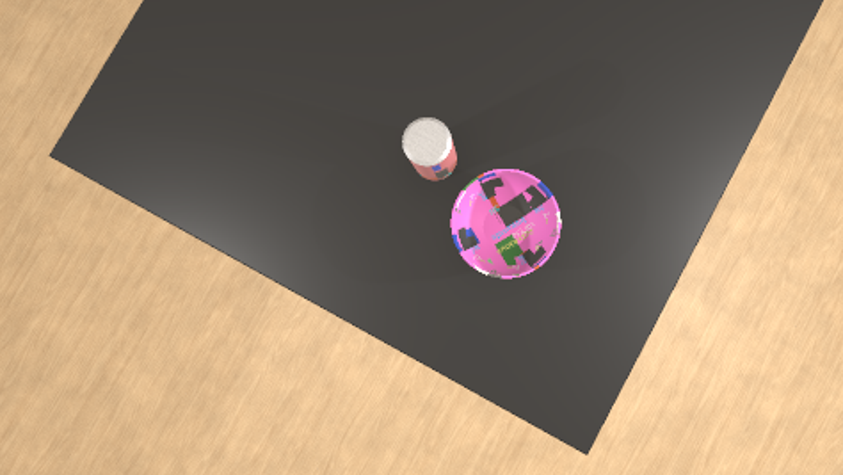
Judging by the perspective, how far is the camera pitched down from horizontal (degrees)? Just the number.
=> 84
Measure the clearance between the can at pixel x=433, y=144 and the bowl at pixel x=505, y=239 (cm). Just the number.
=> 3.0
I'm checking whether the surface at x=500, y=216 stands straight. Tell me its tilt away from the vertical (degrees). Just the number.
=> 88
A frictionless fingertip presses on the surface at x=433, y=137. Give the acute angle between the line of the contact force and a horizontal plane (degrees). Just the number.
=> 90
